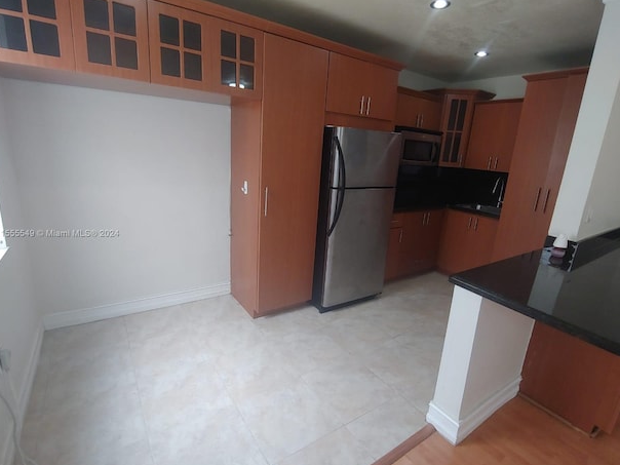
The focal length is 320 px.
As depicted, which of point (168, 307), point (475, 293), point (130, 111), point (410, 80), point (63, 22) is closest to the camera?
point (475, 293)

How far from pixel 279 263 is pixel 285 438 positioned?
131 cm

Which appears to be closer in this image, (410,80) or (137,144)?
(137,144)

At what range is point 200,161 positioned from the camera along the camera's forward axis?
278 centimetres

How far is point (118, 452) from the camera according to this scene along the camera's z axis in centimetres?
151

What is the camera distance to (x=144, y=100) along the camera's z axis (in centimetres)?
245

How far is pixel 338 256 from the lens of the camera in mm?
2782

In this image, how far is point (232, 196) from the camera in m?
2.92

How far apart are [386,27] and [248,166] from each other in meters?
1.58

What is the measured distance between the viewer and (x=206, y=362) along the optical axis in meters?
2.16

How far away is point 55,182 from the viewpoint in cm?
227

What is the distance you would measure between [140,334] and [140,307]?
0.37 meters

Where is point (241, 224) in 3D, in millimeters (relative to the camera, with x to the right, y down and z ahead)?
(-586, -70, 2780)

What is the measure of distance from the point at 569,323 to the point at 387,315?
6.24 ft

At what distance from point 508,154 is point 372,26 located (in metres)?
2.01

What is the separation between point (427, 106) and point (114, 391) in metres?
3.80

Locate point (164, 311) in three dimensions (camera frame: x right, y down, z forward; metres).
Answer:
(-1.25, 0.68, 2.79)

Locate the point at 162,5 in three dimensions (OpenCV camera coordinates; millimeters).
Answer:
(-842, -1298, 1865)

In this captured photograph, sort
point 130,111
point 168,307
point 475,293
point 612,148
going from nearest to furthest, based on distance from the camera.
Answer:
point 475,293
point 612,148
point 130,111
point 168,307

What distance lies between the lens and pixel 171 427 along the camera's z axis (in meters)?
1.66

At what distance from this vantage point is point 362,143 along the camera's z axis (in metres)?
2.61

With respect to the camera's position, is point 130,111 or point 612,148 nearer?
point 612,148

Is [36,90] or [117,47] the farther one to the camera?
[36,90]
